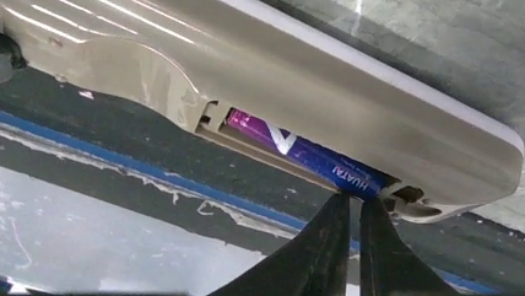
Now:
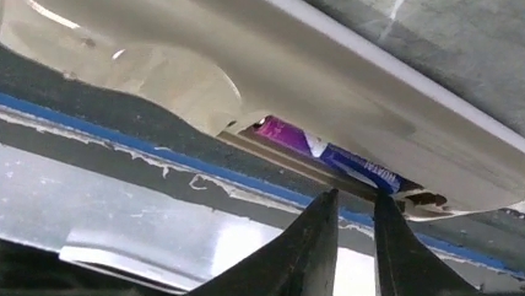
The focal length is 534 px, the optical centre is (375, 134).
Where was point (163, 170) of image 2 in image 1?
[173, 196]
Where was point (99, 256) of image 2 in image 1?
out of view
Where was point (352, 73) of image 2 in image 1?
[319, 61]
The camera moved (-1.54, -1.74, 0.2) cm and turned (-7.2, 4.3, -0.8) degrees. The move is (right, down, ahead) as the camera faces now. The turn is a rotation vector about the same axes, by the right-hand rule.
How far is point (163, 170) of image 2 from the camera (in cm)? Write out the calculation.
In image 1: (173, 196)
Lens distortion: small
Corrected for the turn = (173, 196) rotated by (7.2, -4.3, 0.8) degrees = (127, 126)
Parallax in y = 126 - 170 = -44 px
Pixels from centre = 126 - 134 = -8 px
Depth = (focal length * move down - pixels from centre * move ahead) / parallax = (534 * (-1.74) - (-8) * 0.2) / (-44) = (-929.16 - (-1.6)) / (-44) = -927.56 / (-44) = 21.1 cm
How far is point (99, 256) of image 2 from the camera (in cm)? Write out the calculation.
In image 1: out of view, so can't triangulate
Estimated depth: about 48.5 cm
